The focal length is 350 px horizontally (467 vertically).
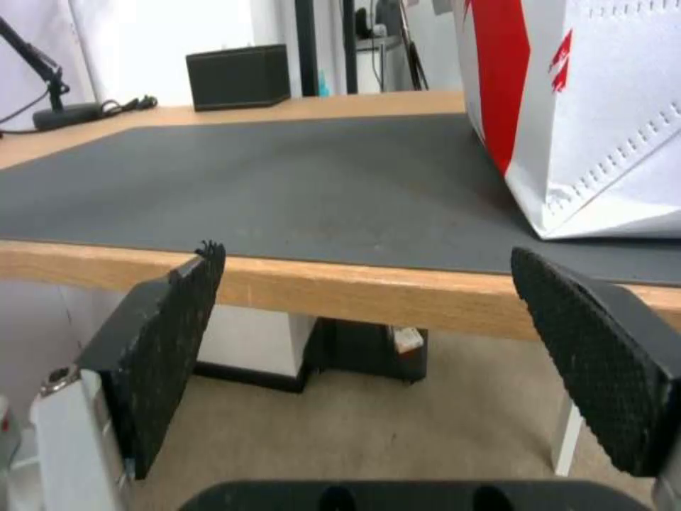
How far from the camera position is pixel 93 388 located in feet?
0.23

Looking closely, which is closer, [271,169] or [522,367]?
[271,169]

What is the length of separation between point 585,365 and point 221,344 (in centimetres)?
132.1

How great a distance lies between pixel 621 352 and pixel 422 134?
0.43 m

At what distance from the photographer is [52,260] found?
0.32 m

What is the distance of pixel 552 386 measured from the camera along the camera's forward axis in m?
1.16

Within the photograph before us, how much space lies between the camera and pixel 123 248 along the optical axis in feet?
0.99

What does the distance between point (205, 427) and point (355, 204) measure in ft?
3.62

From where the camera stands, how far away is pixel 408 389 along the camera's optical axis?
1198mm

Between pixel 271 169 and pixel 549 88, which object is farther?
pixel 271 169

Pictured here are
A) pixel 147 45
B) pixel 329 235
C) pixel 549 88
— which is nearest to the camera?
pixel 549 88

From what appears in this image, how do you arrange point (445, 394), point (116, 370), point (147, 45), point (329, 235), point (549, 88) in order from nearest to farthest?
point (116, 370), point (549, 88), point (329, 235), point (147, 45), point (445, 394)

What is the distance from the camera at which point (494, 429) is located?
105.6cm

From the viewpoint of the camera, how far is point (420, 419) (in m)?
1.11

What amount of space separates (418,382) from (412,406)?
0.09m

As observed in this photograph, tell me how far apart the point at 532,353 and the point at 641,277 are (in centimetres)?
122.2

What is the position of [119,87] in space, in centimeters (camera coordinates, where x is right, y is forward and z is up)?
(-65.9, 101.1, 37.0)

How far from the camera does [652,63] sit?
0.621 ft

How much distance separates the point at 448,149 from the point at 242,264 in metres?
0.27

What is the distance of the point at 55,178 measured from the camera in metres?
0.48

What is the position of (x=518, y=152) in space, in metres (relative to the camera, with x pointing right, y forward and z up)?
(0.123, 0.243, 0.054)

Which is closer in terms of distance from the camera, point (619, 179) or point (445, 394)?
point (619, 179)

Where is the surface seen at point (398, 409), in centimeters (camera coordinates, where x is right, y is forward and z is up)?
(18.2, 114.5, -38.3)
